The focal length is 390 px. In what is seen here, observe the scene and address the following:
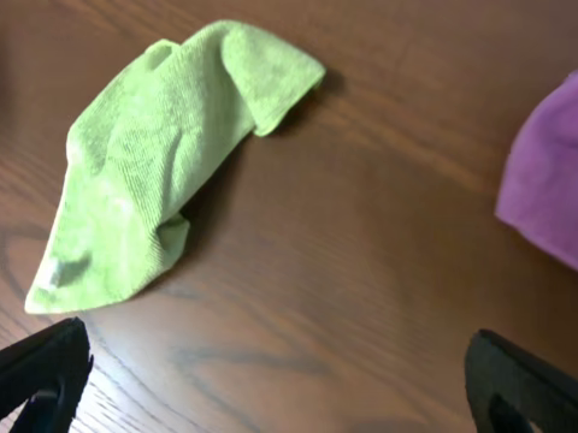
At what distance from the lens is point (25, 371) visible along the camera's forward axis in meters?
0.070

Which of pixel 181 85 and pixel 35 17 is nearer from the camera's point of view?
pixel 181 85

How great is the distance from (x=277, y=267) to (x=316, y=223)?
0.158 feet

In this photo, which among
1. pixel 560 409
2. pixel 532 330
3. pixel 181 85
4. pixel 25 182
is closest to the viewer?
pixel 560 409

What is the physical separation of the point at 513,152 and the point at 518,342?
5.58 inches

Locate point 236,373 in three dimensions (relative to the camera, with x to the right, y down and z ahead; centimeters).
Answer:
(-3.9, 11.8, 29.1)

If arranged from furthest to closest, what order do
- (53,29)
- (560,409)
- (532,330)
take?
(53,29) → (532,330) → (560,409)

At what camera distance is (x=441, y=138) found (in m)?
0.340

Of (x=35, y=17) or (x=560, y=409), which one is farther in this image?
(x=35, y=17)

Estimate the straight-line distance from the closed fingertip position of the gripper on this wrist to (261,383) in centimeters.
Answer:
21.4

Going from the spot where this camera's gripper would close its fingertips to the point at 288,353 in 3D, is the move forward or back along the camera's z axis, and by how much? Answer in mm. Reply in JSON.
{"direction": "forward", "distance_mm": 199}

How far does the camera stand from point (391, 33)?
1.220 ft

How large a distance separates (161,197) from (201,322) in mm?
105

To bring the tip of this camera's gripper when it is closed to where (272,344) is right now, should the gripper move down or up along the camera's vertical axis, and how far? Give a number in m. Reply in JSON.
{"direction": "down", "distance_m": 0.063}

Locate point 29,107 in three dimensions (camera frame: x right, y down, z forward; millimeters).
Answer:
(-245, -103, 357)

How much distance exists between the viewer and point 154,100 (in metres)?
0.271

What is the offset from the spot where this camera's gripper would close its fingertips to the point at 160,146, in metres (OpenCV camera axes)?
(-0.086, -0.084, 0.175)

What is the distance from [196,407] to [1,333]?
169mm

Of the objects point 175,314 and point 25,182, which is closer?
point 175,314

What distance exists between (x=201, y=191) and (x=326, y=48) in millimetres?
180

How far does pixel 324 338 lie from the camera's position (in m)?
0.297

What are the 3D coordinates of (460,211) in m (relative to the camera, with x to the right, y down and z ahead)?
(0.139, -0.004, 0.322)

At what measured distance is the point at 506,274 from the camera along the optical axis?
30.7 cm

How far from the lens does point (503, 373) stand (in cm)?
8.3

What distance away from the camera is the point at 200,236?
320 mm

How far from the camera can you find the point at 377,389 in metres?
0.286

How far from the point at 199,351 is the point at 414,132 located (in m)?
0.254
